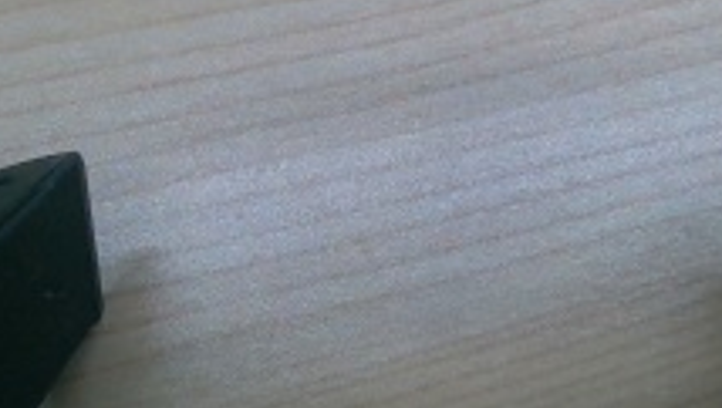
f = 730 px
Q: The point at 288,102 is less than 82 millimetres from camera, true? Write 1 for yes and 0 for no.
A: 0
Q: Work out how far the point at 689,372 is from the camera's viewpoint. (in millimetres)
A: 97 millimetres.
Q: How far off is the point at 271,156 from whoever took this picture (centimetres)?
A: 10.9 centimetres.
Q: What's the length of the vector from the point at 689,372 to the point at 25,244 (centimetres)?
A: 8.2 centimetres.
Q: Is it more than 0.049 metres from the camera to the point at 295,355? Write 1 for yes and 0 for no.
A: 1
